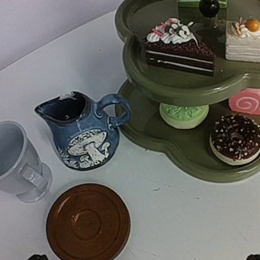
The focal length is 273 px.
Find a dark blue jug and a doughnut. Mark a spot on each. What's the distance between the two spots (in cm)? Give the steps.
Dark blue jug: at (82, 130), depth ≈ 32.5 cm
Doughnut: at (235, 137), depth ≈ 32.9 cm
Offset across the image ≈ 18.9 cm
Depth offset = 32.9 - 32.5 = 0.4 cm
Distance = √(offset across the image² + depth offset²) = √(18.9² + 0.4²) = 18.9 cm
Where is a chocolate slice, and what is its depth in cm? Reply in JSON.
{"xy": [178, 46], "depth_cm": 24.5}
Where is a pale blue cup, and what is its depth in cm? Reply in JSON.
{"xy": [4, 158], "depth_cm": 33.0}
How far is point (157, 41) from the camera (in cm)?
24.9
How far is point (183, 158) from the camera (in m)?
0.35
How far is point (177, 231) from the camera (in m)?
0.31
